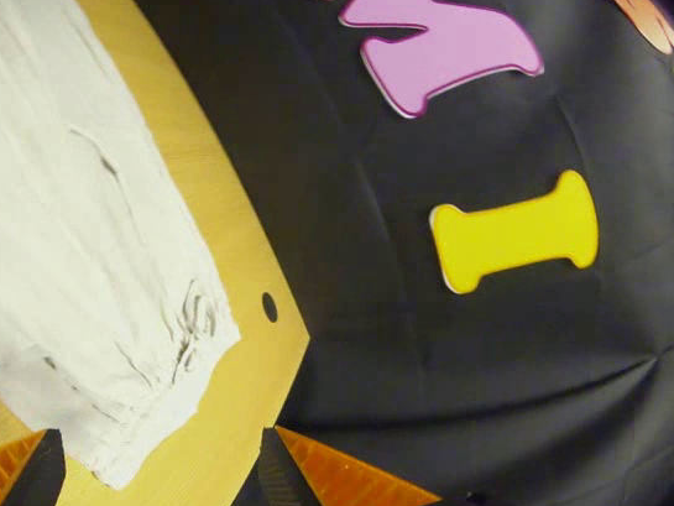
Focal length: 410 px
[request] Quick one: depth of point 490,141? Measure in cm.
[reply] about 60.5 cm
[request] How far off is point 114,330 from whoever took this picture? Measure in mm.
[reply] about 271 mm
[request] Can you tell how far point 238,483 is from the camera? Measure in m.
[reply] about 0.374 m
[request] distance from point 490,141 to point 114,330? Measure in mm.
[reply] about 618 mm
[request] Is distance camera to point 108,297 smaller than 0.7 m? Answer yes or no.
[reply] yes
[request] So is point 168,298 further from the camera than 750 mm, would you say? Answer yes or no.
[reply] no
